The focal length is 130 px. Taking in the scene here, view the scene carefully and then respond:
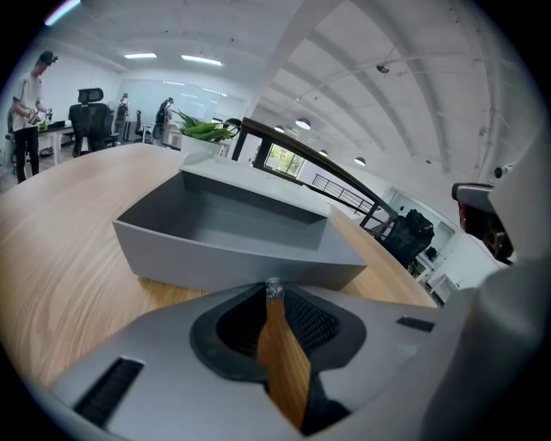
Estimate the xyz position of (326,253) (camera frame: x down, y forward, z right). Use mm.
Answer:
(51, 187, 78)

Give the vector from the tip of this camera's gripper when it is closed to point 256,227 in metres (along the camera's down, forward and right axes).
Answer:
(-0.042, 0.091, -0.038)

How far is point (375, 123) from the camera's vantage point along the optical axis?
11.338ft

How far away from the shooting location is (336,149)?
6305 mm

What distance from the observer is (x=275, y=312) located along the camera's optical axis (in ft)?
0.382

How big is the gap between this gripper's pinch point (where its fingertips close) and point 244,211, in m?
0.136

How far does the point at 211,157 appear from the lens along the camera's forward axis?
228 mm

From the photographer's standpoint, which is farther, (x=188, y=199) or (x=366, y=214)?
(x=366, y=214)

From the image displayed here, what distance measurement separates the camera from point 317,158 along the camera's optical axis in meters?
0.834

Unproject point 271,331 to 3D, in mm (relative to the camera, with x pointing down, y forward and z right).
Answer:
(99, 96, -3)

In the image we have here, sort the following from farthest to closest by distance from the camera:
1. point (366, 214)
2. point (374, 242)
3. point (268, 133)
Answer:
1. point (366, 214)
2. point (268, 133)
3. point (374, 242)

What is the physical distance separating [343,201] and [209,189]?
1252 mm

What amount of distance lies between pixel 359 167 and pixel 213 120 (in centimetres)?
689.2

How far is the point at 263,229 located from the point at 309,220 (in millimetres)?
92

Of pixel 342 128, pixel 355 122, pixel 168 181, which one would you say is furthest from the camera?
pixel 342 128

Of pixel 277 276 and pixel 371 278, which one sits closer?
pixel 277 276

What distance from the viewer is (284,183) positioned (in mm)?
273

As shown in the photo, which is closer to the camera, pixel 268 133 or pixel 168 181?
pixel 168 181

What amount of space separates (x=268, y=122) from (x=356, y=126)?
4191mm

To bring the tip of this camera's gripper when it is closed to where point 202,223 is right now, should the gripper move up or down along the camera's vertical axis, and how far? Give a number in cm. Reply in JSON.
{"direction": "up", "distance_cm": 4.9}

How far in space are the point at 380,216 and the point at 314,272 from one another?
625.5 centimetres

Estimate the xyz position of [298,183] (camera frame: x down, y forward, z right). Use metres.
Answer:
(-0.281, 0.946, 0.174)

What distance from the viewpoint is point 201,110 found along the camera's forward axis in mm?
3351

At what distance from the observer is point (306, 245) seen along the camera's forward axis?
0.686 feet

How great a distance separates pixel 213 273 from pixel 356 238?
491 millimetres

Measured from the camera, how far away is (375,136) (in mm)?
4125

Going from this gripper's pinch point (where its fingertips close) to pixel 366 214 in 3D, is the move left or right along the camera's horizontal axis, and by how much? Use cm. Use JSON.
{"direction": "right", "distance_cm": 111.3}
